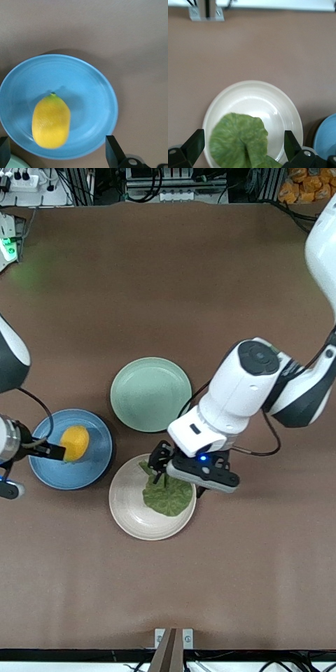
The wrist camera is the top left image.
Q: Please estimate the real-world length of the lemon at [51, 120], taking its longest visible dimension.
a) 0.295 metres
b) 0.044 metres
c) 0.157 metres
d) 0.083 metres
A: d
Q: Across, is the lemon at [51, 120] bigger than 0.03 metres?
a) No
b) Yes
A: b
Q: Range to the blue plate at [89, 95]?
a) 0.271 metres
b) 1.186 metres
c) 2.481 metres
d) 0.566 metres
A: a
